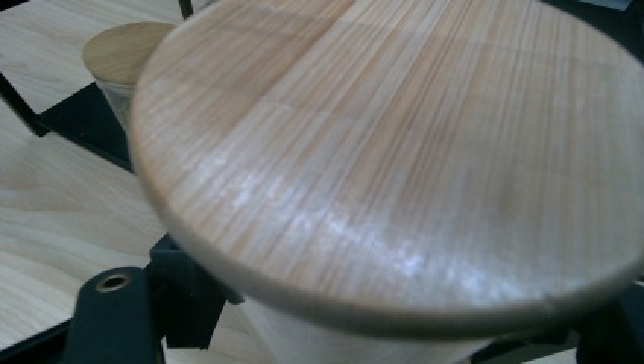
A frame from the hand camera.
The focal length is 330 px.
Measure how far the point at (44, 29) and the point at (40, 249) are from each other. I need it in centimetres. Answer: 28.8 centimetres
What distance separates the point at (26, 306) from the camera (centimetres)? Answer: 16.6 centimetres
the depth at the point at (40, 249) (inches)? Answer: 7.3 inches
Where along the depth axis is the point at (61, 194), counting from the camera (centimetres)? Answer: 21.1 centimetres
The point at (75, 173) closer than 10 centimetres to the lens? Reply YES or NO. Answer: NO
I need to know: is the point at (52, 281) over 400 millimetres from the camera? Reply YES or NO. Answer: NO
